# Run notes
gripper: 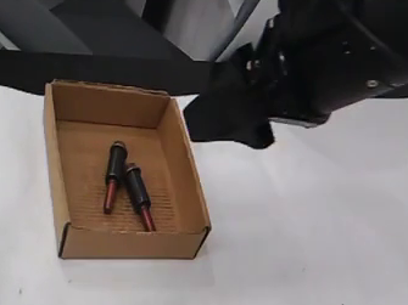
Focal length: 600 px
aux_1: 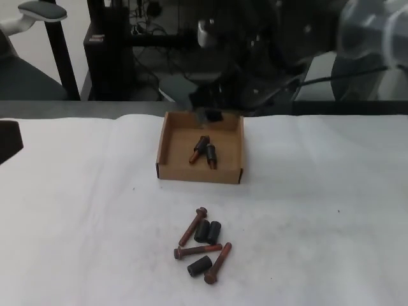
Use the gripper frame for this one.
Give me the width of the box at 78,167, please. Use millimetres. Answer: 129
